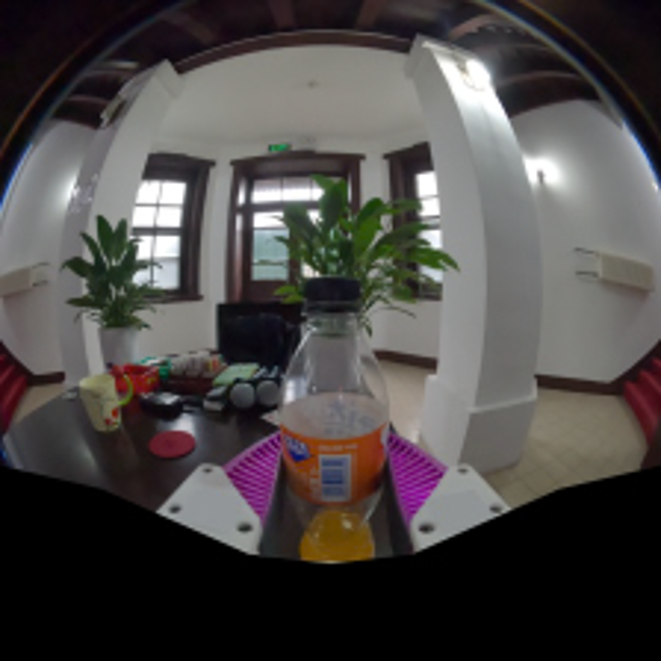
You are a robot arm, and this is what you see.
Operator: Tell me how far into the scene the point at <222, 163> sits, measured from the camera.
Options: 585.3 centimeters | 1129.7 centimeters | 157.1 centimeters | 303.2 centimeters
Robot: 303.2 centimeters
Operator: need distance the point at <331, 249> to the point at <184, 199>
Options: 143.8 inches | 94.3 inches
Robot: 143.8 inches
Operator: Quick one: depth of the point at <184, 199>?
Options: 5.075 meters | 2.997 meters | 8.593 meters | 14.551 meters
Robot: 2.997 meters
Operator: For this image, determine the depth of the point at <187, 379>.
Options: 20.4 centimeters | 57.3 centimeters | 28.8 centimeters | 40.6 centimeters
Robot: 57.3 centimeters
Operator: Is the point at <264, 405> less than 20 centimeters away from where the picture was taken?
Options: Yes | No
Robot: No
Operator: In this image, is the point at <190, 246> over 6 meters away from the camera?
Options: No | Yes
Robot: No
